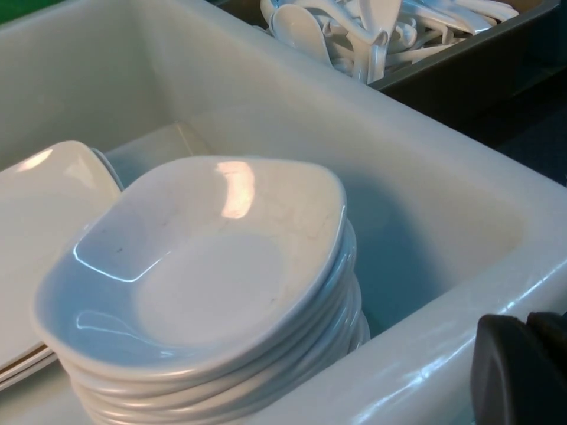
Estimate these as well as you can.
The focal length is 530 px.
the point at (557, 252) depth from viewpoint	16.3cm
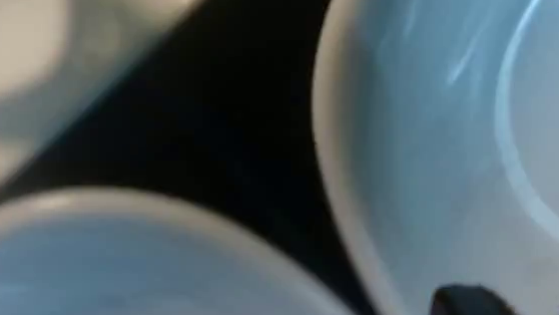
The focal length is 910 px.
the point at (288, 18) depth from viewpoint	15.2cm
